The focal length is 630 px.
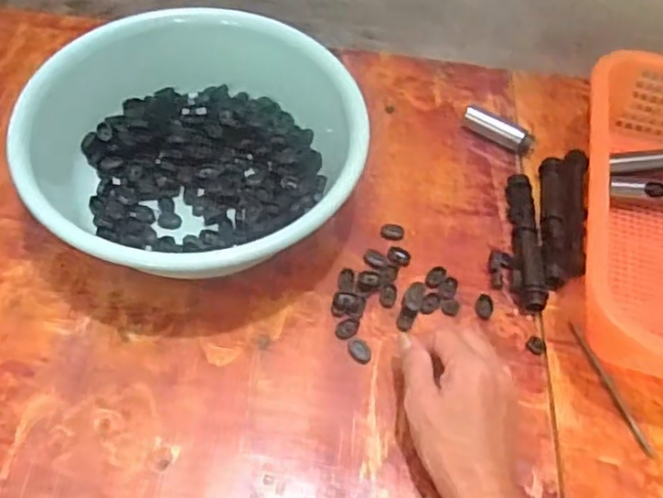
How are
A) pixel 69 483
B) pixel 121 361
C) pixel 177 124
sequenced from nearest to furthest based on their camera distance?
pixel 69 483 → pixel 121 361 → pixel 177 124

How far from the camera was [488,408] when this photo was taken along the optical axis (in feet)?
1.501

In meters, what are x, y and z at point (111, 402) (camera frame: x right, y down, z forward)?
(-0.173, 0.119, 0.486)

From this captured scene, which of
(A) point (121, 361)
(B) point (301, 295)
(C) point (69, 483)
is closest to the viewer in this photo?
(C) point (69, 483)

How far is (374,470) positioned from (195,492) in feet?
0.437

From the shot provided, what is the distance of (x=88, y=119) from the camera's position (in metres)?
0.598

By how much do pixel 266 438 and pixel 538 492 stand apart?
0.675ft

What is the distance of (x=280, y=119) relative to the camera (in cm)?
64.8

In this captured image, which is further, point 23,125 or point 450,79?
point 450,79

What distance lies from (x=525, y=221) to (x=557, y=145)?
11.8 cm

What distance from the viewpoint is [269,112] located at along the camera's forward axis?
0.649 meters

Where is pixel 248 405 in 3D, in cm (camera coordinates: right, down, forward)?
(-6.7, 12.2, 49.9)

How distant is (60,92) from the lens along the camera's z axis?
548 millimetres

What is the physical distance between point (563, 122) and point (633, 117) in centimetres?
6.8

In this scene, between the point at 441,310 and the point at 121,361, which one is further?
the point at 441,310

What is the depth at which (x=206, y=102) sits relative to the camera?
25.29 inches

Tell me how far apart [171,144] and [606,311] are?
41.2cm

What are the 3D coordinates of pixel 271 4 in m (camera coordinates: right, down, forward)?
(-0.074, -0.295, 0.742)

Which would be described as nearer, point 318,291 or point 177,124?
point 318,291

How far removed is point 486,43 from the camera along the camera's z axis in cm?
73.0

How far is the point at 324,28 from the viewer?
2.392ft

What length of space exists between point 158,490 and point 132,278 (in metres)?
0.185

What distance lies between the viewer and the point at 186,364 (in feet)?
1.682
